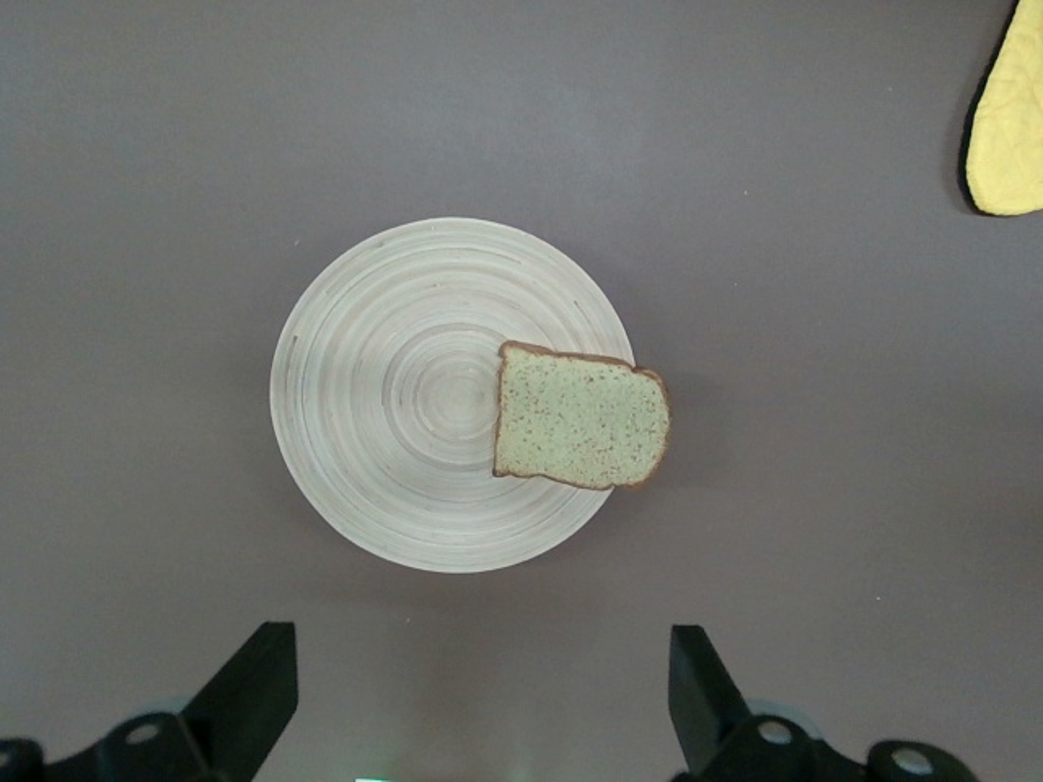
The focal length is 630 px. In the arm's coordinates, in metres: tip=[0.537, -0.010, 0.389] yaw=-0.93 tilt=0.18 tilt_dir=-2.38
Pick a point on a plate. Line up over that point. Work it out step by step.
Plate: pixel (382, 406)
Where the gripper would land: (503, 355)
Offset right in the image ≈ -0.105 m
Offset up in the image ≈ -0.044 m
Image right, in the arm's axes = (cos(yaw), sin(yaw)) = (cos(-0.93), sin(-0.93)) = (0.598, -0.802)
Image up, in the arm's axes = (-sin(yaw), cos(yaw)) = (0.802, 0.598)
Move = offset right × image right + offset up × image up = -0.105 × (0.598, -0.802) + (-0.044) × (0.802, 0.598) = (-0.098, 0.058) m
Goal = tip + move = (0.537, -0.010) + (-0.098, 0.058) = (0.439, 0.048) m
Distance to move = √((-0.098)² + 0.058²) = 0.114 m
Lined up already (within 0.02 m)? 0.114 ≥ 0.02, so no
